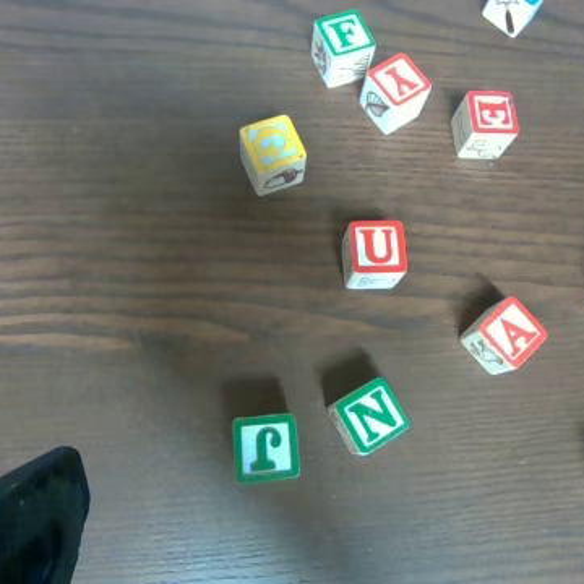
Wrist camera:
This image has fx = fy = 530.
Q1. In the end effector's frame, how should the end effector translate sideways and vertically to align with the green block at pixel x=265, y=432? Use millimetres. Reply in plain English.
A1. To center the green block at pixel x=265, y=432 on the tool axis, the gripper moves 35 mm to the left and 99 mm down.

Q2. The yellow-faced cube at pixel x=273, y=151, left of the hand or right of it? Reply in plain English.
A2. Compared with the jaws, the yellow-faced cube at pixel x=273, y=151 is off to the left.

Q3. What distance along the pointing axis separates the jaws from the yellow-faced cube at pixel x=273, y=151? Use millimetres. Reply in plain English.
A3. The gripper's remaining advance to be level with the yellow-faced cube at pixel x=273, y=151 is 229 mm.

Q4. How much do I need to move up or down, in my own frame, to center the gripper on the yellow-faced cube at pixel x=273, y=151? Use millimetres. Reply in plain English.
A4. Aligning the fingers with the yellow-faced cube at pixel x=273, y=151, as seen in the wrist camera, takes a vertical move of 13 mm up.

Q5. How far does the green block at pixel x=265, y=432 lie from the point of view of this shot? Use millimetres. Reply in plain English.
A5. The depth of the green block at pixel x=265, y=432 is 253 mm.

